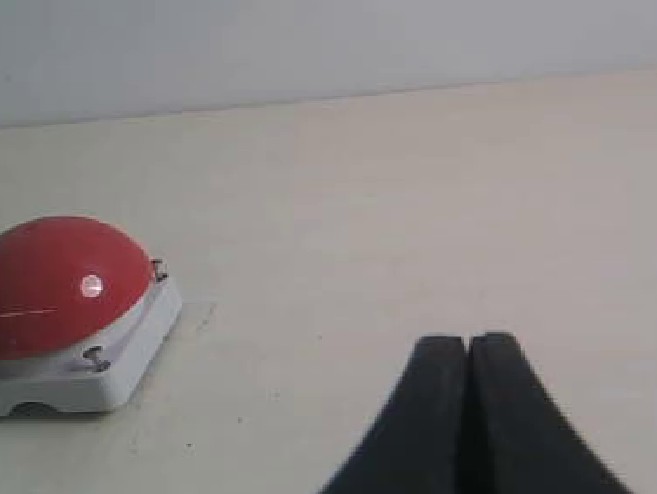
How far forward of the tool tip is the red button, along the tool axis, in inches? Use a full sentence.
Ignoring sideways offset, the red button is ahead of the fingertips along the gripper's pointing direction by 9.5 in.
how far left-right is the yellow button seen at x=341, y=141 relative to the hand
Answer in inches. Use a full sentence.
This image doesn't seem to have a yellow button in it.
